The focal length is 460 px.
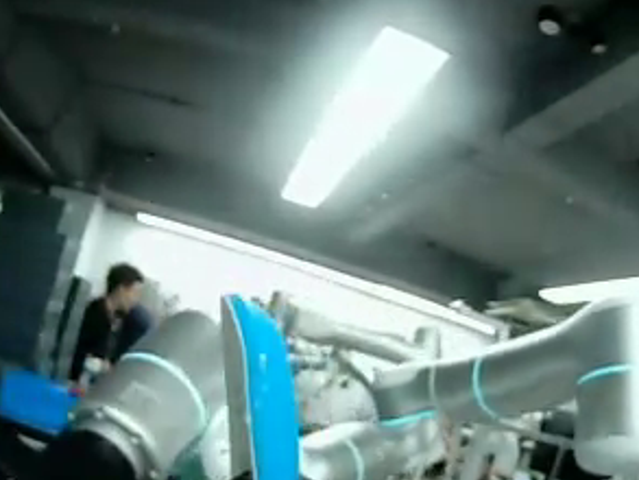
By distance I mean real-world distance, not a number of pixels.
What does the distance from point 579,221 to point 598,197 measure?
668mm

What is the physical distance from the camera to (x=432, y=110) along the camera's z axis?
9.192 ft

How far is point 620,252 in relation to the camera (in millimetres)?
3436

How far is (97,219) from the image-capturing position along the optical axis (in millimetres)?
4669

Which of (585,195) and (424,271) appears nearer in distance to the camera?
(585,195)

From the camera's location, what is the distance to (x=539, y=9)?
1810 mm

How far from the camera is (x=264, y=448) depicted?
0.094 meters

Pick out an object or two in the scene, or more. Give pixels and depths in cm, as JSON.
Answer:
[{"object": "insole", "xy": [260, 435], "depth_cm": 9.5}]

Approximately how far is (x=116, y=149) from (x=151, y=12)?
2534mm

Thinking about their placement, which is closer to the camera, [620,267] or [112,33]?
[112,33]

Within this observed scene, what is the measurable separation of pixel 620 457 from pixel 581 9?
209.6cm

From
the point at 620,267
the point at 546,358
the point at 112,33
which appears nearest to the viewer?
the point at 546,358

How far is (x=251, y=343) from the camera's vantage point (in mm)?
106

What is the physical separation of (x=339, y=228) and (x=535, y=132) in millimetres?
2808

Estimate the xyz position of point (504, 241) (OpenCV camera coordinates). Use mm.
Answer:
(1776, -36, 4182)

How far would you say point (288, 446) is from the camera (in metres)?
0.096

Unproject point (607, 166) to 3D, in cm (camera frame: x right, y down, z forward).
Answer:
(205.9, -59.9, 282.1)

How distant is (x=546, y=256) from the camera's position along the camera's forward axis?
4.160m
